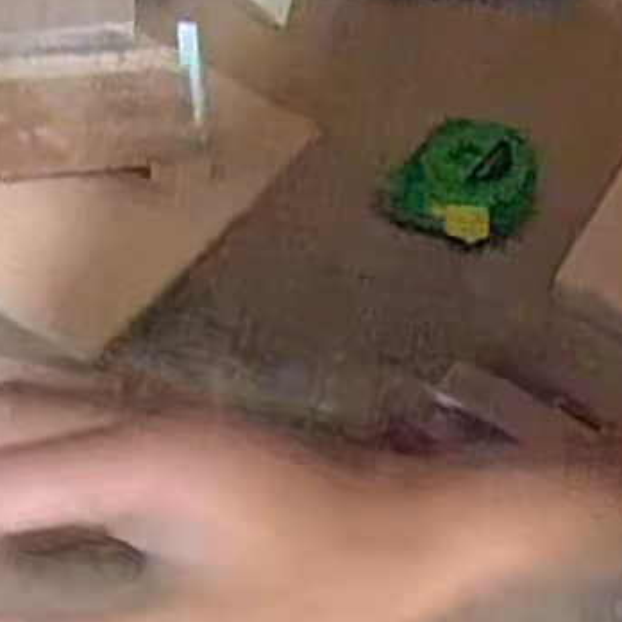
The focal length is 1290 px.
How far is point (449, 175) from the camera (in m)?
0.655
